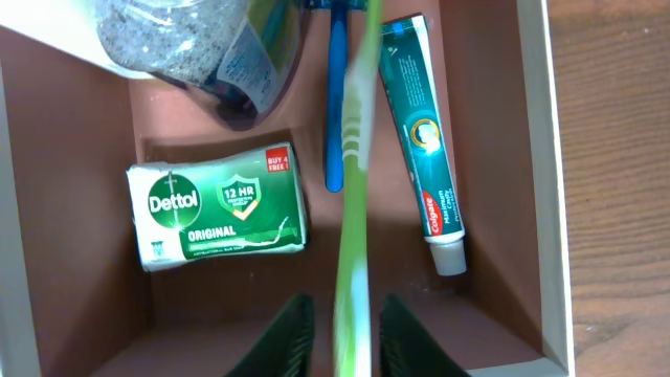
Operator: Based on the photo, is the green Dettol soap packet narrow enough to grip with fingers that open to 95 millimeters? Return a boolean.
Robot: true
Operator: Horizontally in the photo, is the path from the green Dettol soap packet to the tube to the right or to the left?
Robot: right
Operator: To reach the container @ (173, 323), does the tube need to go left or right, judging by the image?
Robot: left
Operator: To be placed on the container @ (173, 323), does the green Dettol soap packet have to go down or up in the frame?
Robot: down
